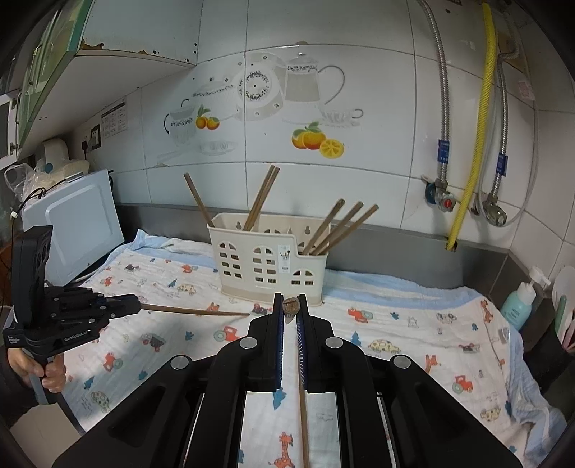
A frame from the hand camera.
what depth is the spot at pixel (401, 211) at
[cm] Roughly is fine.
Relative to the camera, the spot at pixel (401, 211) sits at a depth of 40 centimeters.
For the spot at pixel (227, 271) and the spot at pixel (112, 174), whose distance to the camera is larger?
Between the spot at pixel (112, 174) and the spot at pixel (227, 271), the one that lies farther from the camera is the spot at pixel (112, 174).
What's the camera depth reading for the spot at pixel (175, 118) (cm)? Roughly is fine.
By my estimate, the spot at pixel (175, 118) is 42 centimeters from the camera.
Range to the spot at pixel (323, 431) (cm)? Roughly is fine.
Relative to the camera, the spot at pixel (323, 431) sits at a depth of 19 centimeters.
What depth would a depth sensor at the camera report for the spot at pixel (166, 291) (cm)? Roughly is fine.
Along the camera's viewing axis, the spot at pixel (166, 291) is 40 centimeters out.
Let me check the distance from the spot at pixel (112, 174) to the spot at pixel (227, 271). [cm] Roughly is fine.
The Euclidean distance from the spot at pixel (112, 174) to the spot at pixel (227, 271) measures 61 centimeters.
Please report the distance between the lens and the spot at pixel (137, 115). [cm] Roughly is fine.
By my estimate, the spot at pixel (137, 115) is 44 centimeters from the camera.
